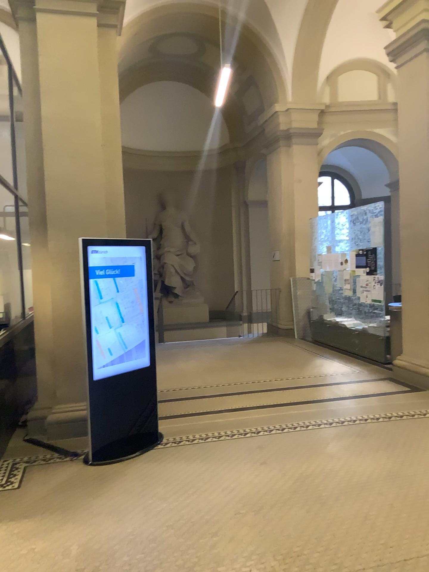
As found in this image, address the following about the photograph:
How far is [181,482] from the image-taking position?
11.1 feet

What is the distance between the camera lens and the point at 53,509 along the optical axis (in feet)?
10.1

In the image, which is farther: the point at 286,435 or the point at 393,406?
the point at 393,406

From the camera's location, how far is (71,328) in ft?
14.5

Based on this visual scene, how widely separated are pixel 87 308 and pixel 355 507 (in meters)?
2.42

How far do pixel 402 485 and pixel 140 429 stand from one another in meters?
2.13

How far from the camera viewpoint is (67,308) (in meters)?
4.40

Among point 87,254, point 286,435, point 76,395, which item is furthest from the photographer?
point 76,395

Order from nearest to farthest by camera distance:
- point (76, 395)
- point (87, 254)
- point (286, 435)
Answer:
1. point (87, 254)
2. point (286, 435)
3. point (76, 395)

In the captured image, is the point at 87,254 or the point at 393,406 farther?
the point at 393,406

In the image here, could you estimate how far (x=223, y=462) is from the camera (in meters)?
3.70

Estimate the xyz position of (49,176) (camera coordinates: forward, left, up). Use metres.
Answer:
(4.39, 1.53, 0.96)

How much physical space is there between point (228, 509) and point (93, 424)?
1290 mm

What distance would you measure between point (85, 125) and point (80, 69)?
52 centimetres

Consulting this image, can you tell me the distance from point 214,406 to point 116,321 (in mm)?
1577

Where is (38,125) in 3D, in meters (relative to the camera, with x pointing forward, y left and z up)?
(4.36, 1.62, 1.43)

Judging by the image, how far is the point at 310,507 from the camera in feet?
9.79

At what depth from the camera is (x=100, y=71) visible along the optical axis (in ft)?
14.8

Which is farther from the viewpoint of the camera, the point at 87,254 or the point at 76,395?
the point at 76,395

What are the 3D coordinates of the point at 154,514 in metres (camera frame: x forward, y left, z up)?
(2.97, 0.37, -1.47)

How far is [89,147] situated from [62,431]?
2.67 m

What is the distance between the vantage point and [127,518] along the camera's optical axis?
2.93 metres

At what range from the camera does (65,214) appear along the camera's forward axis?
4.42 m
